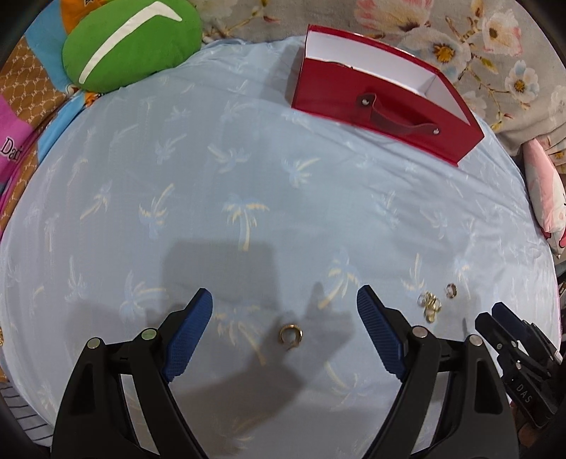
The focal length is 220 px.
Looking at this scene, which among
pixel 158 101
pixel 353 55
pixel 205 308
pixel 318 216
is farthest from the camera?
pixel 353 55

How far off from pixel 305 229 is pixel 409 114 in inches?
9.52

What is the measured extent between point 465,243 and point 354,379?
0.229 metres

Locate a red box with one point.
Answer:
[382, 113]

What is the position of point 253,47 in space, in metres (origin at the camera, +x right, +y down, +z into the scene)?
(-0.065, -0.397, 0.347)

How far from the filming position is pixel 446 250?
20.8 centimetres

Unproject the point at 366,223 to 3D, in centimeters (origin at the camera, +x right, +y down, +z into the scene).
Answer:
(8.4, -0.6, 20.8)

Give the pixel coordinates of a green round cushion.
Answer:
(130, 42)

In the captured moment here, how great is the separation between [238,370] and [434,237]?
0.246 m

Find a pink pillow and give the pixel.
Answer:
(545, 204)

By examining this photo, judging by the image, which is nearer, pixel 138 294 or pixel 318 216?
pixel 138 294

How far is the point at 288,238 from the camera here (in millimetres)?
189

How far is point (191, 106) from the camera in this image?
264 mm

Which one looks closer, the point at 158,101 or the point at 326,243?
the point at 326,243

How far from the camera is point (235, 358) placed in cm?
13.8

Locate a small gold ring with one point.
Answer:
(290, 335)

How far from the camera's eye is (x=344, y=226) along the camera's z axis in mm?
202

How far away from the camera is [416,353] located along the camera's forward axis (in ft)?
0.194

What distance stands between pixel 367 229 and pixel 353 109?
186 millimetres

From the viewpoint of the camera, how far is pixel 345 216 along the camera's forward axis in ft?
0.683

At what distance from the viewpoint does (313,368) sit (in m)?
0.141
